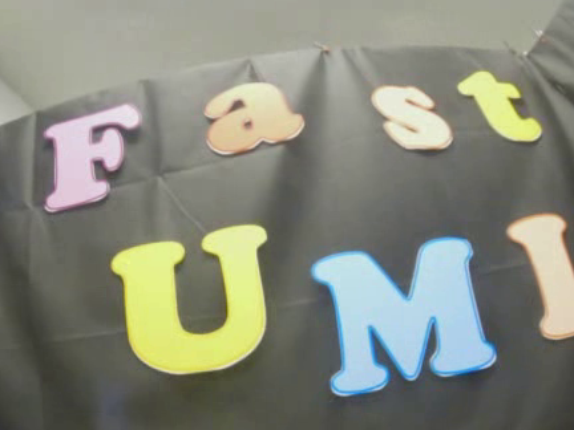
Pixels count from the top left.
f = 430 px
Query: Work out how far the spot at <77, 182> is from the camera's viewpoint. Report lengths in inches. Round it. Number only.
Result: 41
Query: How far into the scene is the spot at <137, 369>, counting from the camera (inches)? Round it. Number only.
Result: 31
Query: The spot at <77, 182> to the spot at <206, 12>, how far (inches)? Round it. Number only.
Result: 73
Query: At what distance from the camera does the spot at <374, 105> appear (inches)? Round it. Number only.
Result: 45
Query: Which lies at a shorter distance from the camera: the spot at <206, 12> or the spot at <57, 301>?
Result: spot at <57, 301>
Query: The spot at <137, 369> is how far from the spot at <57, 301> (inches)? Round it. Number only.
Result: 11
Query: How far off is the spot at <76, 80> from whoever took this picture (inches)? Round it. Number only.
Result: 101
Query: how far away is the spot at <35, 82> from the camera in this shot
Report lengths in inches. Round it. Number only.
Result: 98
